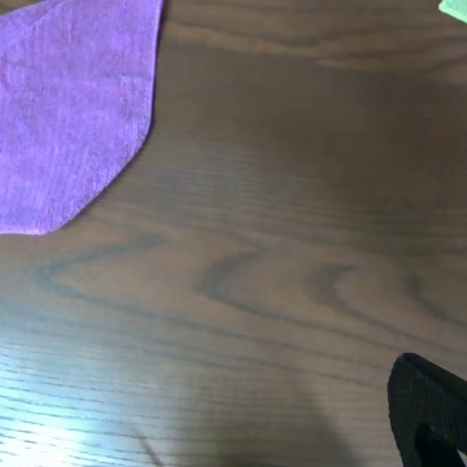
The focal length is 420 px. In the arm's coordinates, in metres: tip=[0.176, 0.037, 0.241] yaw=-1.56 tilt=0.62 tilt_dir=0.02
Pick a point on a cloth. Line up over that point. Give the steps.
Cloth: pixel (21, 104)
Where the gripper would land: (182, 333)
Gap right in the picture ≈ -0.145 m
Gap up in the picture ≈ 0.195 m
Picture right, in the arm's axes = (cos(yaw), sin(yaw)) = (cos(-1.56), sin(-1.56)) = (0.011, -1.000)
Picture up, in the arm's axes = (-sin(yaw), cos(yaw)) = (1.000, 0.011)
Move = gap right · picture right + gap up · picture up = -0.145 · (0.011, -1.000) + 0.195 · (1.000, 0.011) = (0.193, 0.147) m
Goal = tip + move = (0.176, 0.037) + (0.193, 0.147) = (0.369, 0.184) m
Distance to move = √(0.193² + 0.147²) = 0.243 m
Already lined up (within 0.02 m)? 0.243 ≥ 0.02, so no
